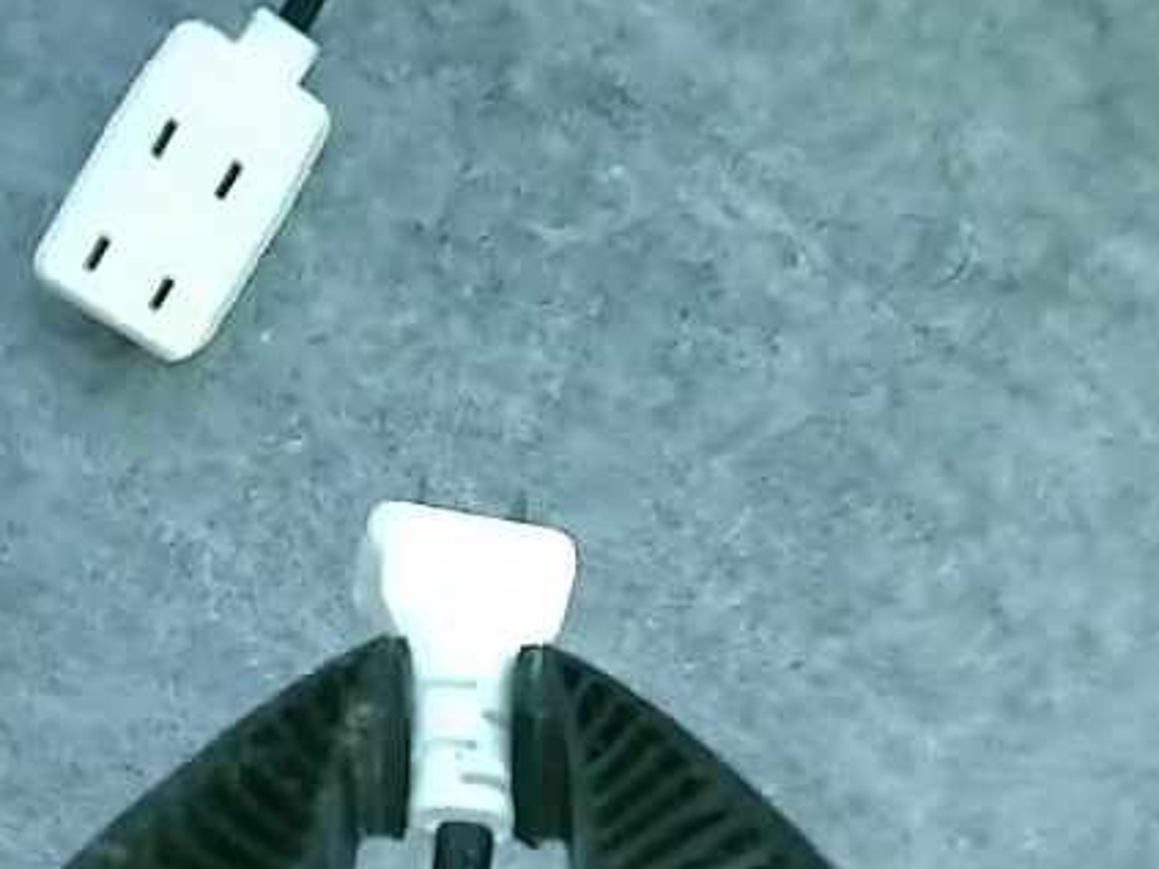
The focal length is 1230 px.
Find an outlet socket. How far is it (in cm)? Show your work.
Pixel: (184, 193)
Opposite edges: (106, 322), (285, 23)
Size in pixels = sqrt((285 - 106)**2 + (322 - 23)**2) = 348 px
Physical size ~ 5.8 cm
Distance from the camera = focal length * physical size / size in pixels = 1230 * 5.8 / 348 = 20.5 cm
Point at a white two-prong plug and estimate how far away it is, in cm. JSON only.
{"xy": [467, 577], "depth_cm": 13.9}
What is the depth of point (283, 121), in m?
0.21
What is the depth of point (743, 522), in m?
0.23
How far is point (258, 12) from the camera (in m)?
0.21
